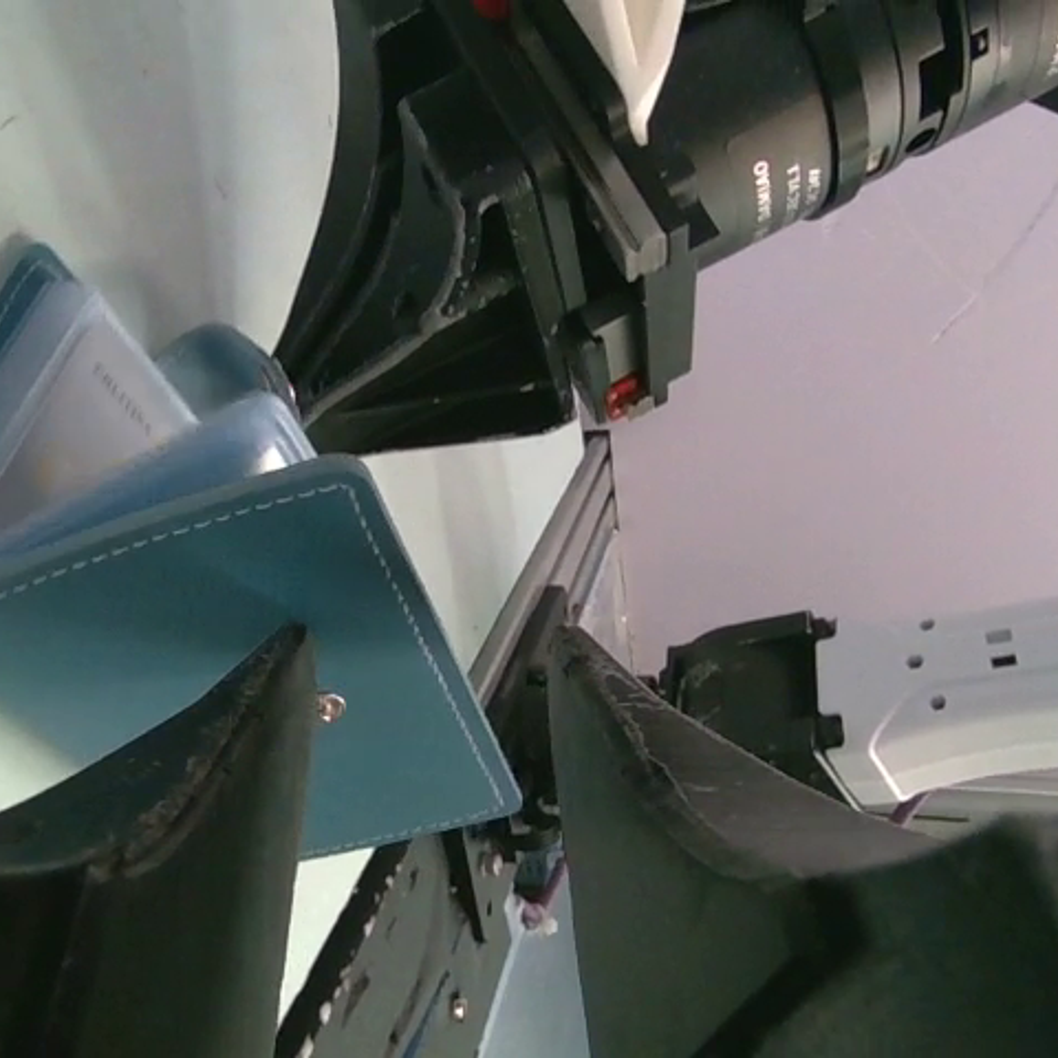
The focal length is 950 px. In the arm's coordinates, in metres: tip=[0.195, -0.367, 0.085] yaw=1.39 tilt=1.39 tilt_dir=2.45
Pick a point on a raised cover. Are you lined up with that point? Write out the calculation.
Raised cover: pixel (206, 607)
Spot straight below the gripper: (412, 645)
Error right in the picture ≈ -0.020 m
Error up in the picture ≈ 0.005 m
Picture right, in the arm's axes = (cos(yaw), sin(yaw)) = (cos(1.39), sin(1.39)) = (0.180, 0.984)
Picture up, in the arm's axes = (-sin(yaw), cos(yaw)) = (-0.984, 0.180)
Move = error right × picture right + error up × picture up = -0.020 × (0.180, 0.984) + 0.005 × (-0.984, 0.180) = (-0.009, -0.019) m
Goal = tip + move = (0.195, -0.367) + (-0.009, -0.019) = (0.186, -0.386) m
Length of the move = √((-0.009)² + (-0.019)²) = 0.021 m
Lined up (within 0.02 m)? 0.021 ≥ 0.02, so no
